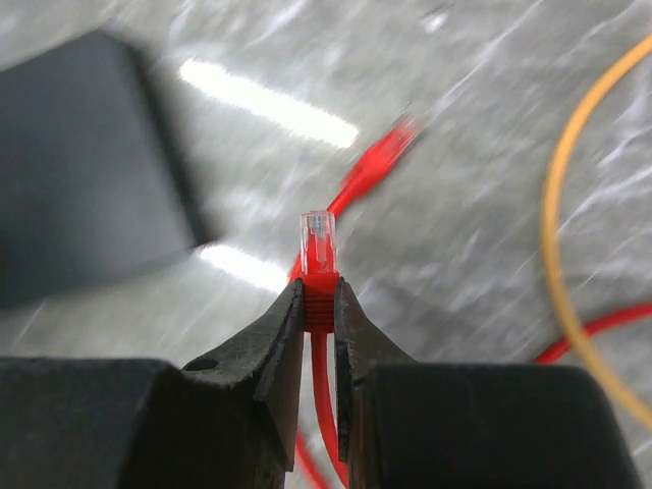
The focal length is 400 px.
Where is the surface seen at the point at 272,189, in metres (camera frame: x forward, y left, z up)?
(0.189, 0.029, 0.025)

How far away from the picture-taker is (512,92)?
0.563 ft

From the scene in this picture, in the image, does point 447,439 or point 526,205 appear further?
point 526,205

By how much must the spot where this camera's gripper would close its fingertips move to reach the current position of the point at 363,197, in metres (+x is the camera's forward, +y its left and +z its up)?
(0.035, -0.019, 0.039)

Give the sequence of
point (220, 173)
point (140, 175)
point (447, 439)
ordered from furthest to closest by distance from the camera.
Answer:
point (220, 173), point (140, 175), point (447, 439)

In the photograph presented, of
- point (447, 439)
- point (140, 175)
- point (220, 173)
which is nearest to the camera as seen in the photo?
point (447, 439)

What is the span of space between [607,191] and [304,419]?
17.8cm

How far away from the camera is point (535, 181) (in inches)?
6.92

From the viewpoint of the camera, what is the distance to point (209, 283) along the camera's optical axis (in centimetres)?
19.9

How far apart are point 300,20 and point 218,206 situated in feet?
0.301

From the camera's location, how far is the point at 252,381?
62 mm

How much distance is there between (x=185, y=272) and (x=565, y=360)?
0.187 m

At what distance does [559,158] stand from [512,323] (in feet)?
0.251

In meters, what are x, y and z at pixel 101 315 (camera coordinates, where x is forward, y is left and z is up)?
(0.208, 0.121, -0.038)

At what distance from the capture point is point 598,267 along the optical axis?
0.585ft

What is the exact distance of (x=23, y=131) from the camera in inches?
6.70

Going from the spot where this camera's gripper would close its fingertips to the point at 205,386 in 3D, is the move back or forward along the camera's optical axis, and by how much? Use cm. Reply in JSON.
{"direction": "back", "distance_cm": 10.7}

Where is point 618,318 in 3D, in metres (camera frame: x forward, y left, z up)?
(0.177, -0.128, -0.034)

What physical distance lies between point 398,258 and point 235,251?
78 mm

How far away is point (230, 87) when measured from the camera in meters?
0.184

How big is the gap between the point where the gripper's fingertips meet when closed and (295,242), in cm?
4.7

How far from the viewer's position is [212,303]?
20.0cm

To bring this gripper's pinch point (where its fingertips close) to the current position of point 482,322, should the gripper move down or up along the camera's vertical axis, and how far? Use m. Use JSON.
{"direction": "down", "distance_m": 0.019}

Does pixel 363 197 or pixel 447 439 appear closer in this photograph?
pixel 447 439

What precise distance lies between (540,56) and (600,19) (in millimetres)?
27

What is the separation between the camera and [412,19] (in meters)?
0.172
